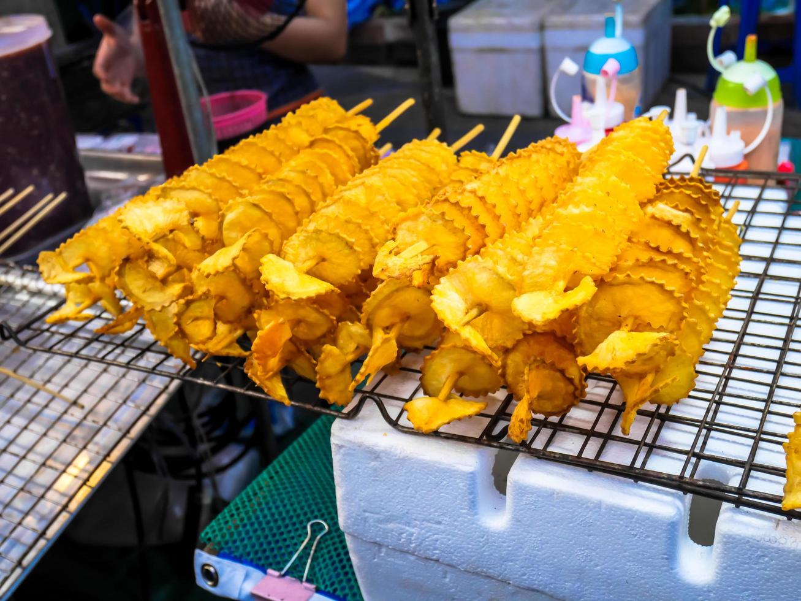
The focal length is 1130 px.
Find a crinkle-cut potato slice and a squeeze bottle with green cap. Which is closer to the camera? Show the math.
Crinkle-cut potato slice: pixel (627, 311), depth ~ 68.5 cm
Squeeze bottle with green cap: pixel (749, 99), depth ~ 106.4 cm
Comparison: 68.5 < 106.4
Closer: crinkle-cut potato slice
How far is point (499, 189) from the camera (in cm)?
74.9
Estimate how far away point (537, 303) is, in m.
0.660
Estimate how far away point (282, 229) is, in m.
0.768
